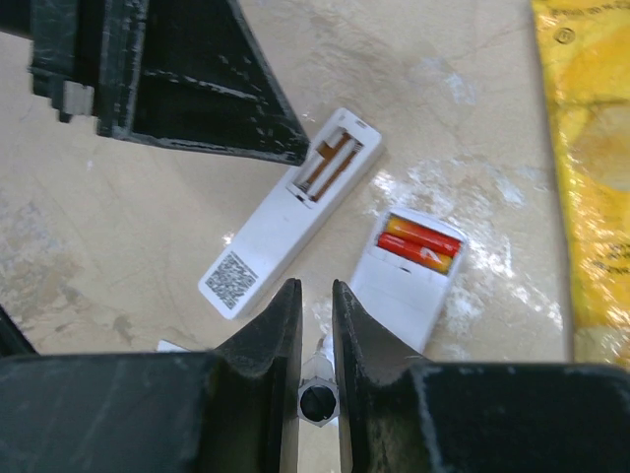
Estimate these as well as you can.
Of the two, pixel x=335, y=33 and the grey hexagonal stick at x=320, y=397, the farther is pixel x=335, y=33.
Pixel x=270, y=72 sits 0.155 meters from the camera.
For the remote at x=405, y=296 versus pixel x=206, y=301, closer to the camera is the remote at x=405, y=296.
